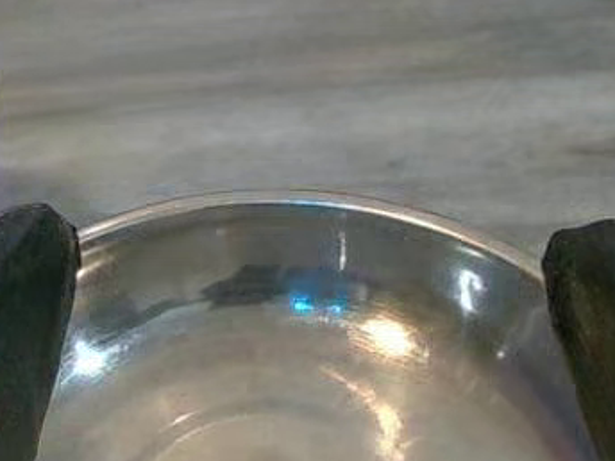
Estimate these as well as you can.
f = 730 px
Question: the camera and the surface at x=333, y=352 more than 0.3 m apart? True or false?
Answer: False

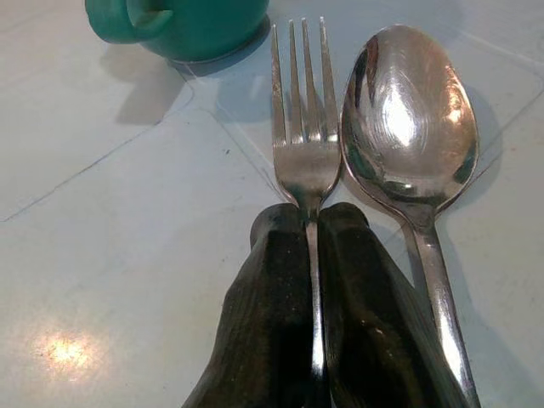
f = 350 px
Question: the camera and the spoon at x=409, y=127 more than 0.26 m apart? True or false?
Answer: False

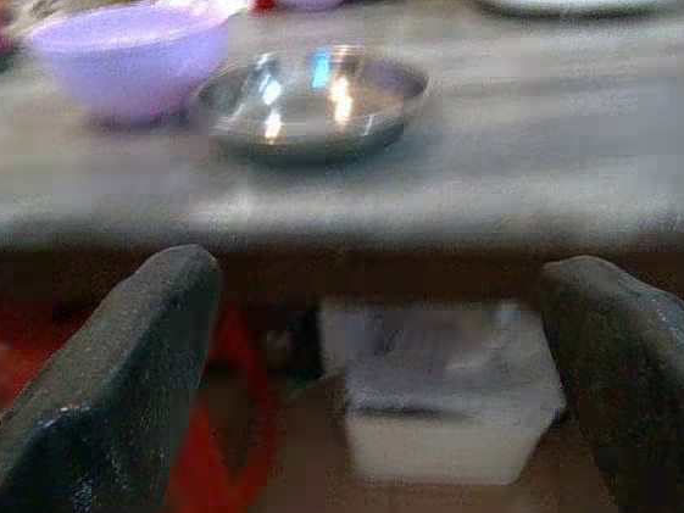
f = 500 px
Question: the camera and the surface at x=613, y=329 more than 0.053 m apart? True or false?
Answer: True

